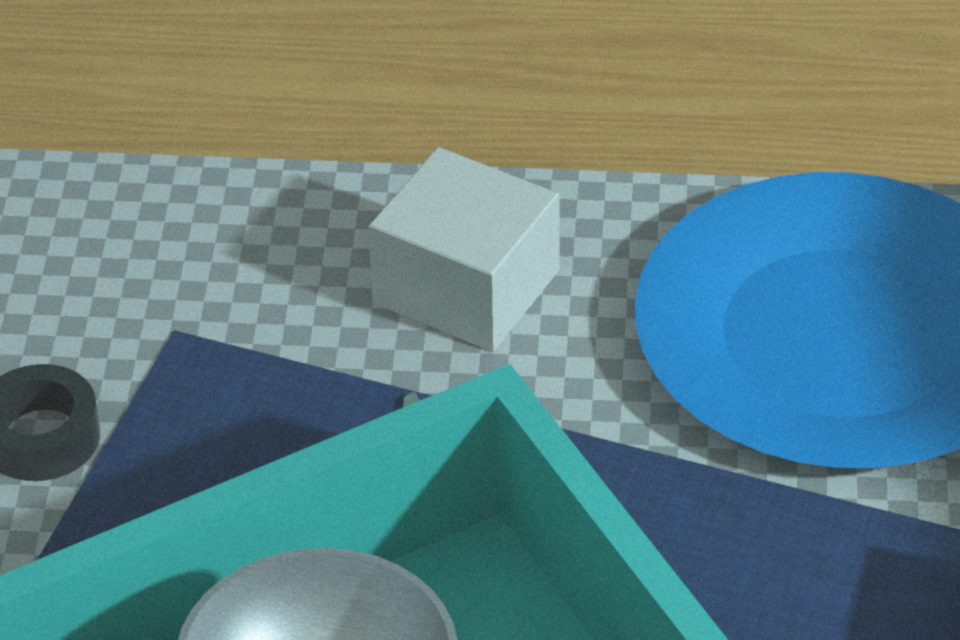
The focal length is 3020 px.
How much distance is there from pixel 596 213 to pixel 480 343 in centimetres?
10.1

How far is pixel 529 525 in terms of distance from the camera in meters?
1.23

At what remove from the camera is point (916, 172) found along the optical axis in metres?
2.32

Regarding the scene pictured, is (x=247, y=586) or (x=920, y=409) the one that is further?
(x=920, y=409)

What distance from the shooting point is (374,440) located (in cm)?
119.3

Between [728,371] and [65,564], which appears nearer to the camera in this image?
[65,564]

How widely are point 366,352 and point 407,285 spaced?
35 millimetres

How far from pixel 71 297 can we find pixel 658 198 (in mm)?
273

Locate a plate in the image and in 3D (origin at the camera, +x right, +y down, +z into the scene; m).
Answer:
(813, 318), at (0.148, -0.001, 1.338)

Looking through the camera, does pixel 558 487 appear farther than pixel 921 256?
No

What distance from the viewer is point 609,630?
3.911 ft

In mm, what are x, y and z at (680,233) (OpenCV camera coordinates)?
(90, -39, 1361)

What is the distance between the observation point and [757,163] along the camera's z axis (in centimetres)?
232.5

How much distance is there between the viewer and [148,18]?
96.78 inches

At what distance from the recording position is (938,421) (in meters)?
1.28

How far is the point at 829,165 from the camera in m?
2.32

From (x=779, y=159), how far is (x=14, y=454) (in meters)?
1.15

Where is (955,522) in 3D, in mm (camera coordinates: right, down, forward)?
(198, 84, 1259)
